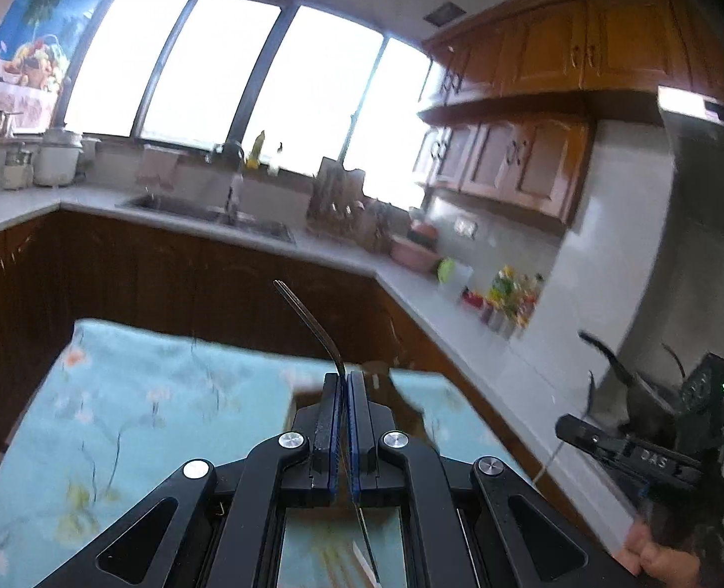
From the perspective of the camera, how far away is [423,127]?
67.49 inches

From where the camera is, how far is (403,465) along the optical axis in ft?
0.234

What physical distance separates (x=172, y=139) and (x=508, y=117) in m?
1.772

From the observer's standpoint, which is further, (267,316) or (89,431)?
(267,316)

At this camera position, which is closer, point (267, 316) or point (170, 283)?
point (170, 283)

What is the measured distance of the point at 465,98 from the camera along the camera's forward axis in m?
1.155

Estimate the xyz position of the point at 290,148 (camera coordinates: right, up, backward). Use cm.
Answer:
(-40.8, 86.4, -164.6)

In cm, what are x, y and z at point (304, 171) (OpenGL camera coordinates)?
(-33.5, 73.5, -172.0)

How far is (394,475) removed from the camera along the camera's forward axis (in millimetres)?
70

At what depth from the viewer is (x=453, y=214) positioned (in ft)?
5.828

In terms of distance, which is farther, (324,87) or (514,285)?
(324,87)

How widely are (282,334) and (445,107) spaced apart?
136.6cm

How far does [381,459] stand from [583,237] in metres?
0.998

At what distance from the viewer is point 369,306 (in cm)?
128.4

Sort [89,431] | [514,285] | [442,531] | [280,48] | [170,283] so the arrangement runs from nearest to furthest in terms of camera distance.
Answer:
[442,531]
[89,431]
[170,283]
[514,285]
[280,48]

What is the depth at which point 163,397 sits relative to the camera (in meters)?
0.344

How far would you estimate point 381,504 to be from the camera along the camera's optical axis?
0.220 ft

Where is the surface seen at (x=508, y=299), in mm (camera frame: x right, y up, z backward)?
(629, -19, -1216)

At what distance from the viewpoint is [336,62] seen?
5.012ft

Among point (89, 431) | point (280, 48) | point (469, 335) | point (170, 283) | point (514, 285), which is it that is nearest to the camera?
point (89, 431)

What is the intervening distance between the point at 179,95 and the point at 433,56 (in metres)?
1.571

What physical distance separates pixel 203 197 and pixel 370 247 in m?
0.952

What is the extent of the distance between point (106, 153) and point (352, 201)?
1.456 meters
